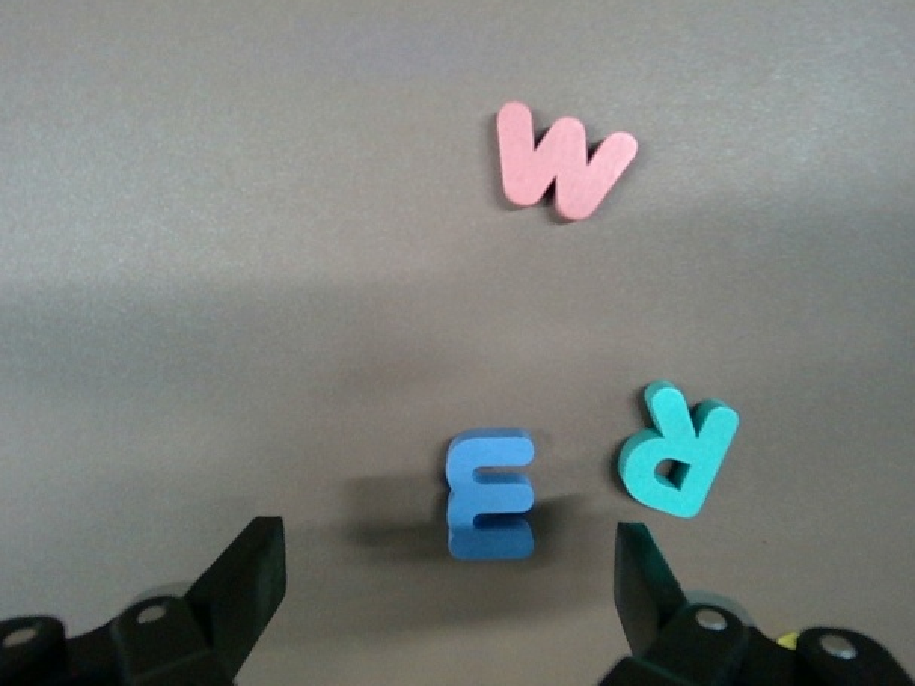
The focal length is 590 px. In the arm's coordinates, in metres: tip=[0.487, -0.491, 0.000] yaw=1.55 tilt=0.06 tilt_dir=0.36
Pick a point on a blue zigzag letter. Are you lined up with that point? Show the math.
Blue zigzag letter: at (487, 504)
Going straight down, the gripper lands at: (450, 551)
Gap right in the image ≈ 0.011 m
Gap up in the image ≈ 0.013 m
Image right, in the arm's axes = (cos(yaw), sin(yaw)) = (cos(1.55), sin(1.55)) = (0.021, 1.000)
Image up, in the arm's axes = (-sin(yaw), cos(yaw)) = (-1.000, 0.021)
Move = gap right · image right + gap up · image up = 0.011 · (0.021, 1.000) + 0.013 · (-1.000, 0.021) = (-0.013, 0.011) m
Target = tip + move = (0.487, -0.491) + (-0.013, 0.011) = (0.474, -0.480) m
Length of the move = √((-0.013)² + 0.011²) = 0.017 m
Lined up (within 0.02 m)? 0.017 < 0.02, so yes
